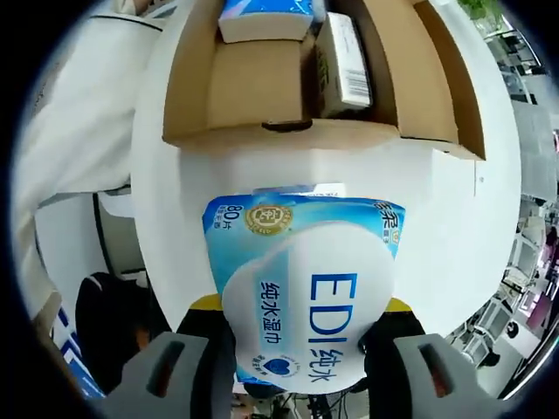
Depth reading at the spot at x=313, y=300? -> 69 mm
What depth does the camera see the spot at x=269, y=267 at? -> 68 mm
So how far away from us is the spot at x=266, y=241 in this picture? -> 72 mm
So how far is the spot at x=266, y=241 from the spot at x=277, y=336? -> 45 mm
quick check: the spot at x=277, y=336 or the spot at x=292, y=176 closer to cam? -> The spot at x=277, y=336
